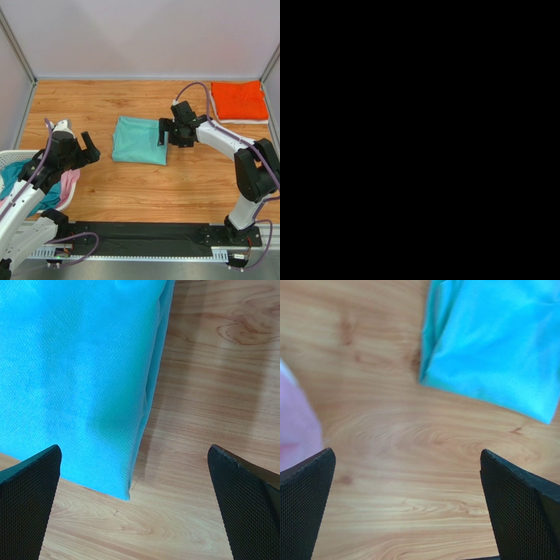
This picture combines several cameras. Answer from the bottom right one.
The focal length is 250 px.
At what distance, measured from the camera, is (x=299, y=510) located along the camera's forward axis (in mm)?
98

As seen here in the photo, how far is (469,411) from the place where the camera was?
0.355m

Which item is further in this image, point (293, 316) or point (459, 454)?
point (459, 454)

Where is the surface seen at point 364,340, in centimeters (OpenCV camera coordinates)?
(-6.4, -9.1, 28.6)

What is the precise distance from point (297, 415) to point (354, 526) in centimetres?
19.1

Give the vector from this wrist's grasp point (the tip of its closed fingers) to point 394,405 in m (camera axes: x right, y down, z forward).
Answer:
(-0.024, -0.038, 0.159)

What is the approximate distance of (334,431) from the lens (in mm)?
281

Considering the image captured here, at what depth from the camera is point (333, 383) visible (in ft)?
0.905

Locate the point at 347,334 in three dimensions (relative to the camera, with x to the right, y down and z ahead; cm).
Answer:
(-8.1, -9.5, 27.7)

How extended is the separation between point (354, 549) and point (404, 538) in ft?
0.218

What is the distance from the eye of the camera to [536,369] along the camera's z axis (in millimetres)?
359

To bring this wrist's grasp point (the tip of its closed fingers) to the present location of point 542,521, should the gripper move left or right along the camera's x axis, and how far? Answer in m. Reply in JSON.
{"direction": "right", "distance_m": 0.046}

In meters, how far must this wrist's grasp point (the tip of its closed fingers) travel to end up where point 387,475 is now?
0.174

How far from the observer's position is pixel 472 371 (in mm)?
316

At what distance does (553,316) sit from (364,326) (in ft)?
0.883

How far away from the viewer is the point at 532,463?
0.416 meters

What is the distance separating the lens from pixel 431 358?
0.305 metres

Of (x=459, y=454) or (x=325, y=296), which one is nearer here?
(x=325, y=296)

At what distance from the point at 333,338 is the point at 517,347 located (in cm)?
23.5

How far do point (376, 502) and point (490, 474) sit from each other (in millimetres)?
214

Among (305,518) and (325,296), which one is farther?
(325,296)

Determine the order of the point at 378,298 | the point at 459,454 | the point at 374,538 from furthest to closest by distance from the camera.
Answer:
the point at 459,454 > the point at 374,538 > the point at 378,298

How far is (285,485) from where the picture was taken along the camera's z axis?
87 mm

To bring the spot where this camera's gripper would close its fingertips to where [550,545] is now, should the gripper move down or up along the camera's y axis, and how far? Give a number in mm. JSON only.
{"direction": "down", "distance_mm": 17}

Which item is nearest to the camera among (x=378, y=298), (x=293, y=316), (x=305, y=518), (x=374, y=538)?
(x=305, y=518)

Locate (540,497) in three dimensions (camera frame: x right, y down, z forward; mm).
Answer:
(39, 25, 83)

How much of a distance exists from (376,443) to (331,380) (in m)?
0.089
